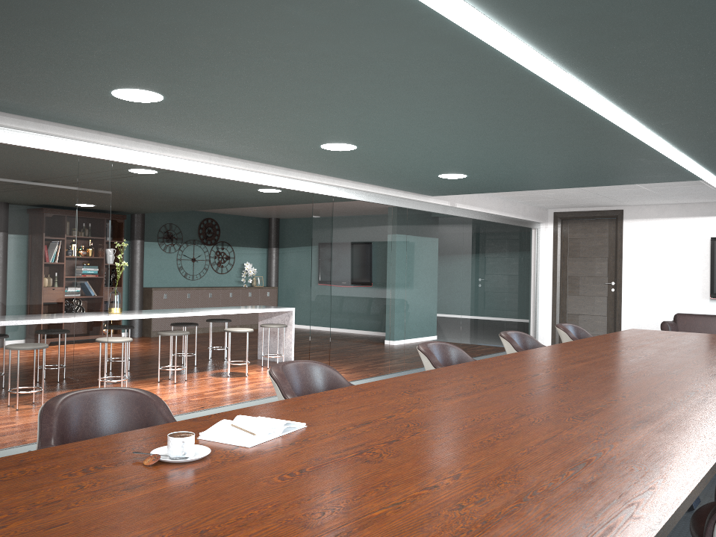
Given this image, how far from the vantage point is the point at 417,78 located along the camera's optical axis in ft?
9.53

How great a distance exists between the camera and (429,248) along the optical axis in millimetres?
7636

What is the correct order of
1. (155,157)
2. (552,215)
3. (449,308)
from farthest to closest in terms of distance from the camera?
(552,215) > (449,308) > (155,157)

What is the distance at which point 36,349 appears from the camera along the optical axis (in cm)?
404

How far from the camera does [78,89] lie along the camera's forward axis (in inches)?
127

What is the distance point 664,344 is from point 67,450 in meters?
4.12

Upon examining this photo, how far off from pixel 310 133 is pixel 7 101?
168 cm

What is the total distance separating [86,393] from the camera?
7.27ft

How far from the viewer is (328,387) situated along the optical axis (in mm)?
3050

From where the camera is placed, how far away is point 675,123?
12.0 feet

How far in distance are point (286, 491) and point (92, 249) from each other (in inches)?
133

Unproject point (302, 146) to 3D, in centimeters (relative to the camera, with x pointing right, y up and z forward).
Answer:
(-39, 85, 457)

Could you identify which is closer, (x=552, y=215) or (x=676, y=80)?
(x=676, y=80)

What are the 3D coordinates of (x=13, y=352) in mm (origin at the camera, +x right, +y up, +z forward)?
(-2039, -494, 3932)

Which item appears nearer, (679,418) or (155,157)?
(679,418)

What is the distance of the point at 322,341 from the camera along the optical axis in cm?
617

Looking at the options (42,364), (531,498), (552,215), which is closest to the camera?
(531,498)

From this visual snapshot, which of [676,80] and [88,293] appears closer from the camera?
[676,80]

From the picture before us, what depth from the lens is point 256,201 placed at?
839 cm

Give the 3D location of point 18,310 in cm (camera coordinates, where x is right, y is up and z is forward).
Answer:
(-202, -25, 395)

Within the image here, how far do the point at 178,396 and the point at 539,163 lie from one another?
376cm

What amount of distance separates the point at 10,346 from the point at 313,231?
9.21 ft

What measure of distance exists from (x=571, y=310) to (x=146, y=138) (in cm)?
743
